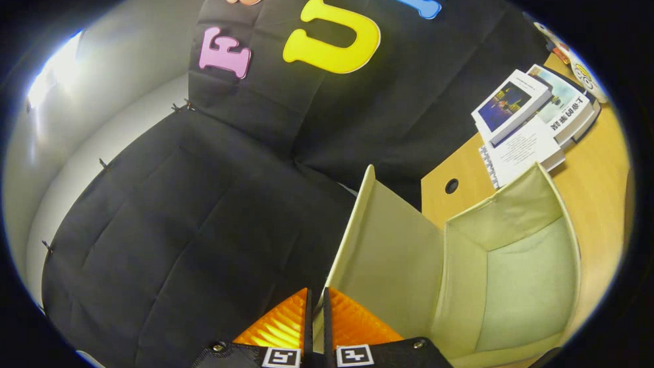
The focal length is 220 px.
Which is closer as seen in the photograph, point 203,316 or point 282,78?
point 203,316

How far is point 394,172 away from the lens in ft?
2.997

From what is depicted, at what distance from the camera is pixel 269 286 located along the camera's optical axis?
645 millimetres

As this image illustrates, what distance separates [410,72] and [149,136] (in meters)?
1.161

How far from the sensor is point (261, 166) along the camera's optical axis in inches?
36.66

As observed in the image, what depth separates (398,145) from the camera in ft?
2.675

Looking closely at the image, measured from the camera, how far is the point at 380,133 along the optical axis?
2.646 ft

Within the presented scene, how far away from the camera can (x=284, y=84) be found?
2.550 ft

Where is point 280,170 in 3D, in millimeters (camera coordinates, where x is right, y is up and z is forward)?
(-206, 70, 954)

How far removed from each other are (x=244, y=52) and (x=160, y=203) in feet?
2.543

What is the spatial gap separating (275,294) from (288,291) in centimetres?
4.7

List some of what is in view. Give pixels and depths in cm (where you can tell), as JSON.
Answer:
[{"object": "black cloth wall", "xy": [187, 222], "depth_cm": 65.6}, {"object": "wooden desk", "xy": [599, 176]}]

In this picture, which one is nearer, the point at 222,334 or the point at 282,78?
the point at 222,334

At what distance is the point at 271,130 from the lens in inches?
38.38

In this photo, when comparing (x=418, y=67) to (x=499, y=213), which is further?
(x=418, y=67)

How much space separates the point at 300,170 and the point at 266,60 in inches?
23.38

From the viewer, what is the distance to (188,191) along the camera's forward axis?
2.381 feet

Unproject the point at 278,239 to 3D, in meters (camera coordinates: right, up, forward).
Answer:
(-0.180, -0.238, 0.767)
